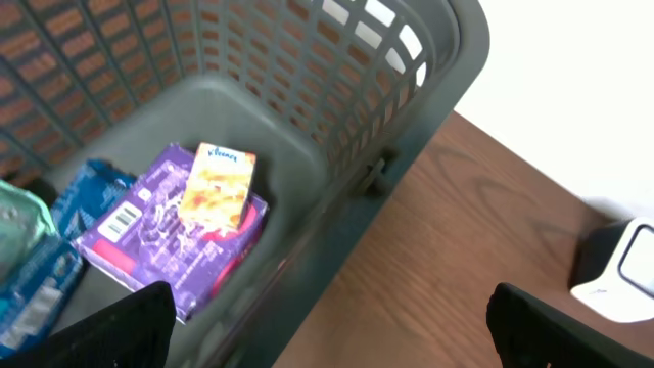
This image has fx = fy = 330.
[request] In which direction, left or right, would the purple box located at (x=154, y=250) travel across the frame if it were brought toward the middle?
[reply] Right
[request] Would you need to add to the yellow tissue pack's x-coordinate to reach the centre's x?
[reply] Yes
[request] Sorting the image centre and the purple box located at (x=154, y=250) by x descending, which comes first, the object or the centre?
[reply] The centre
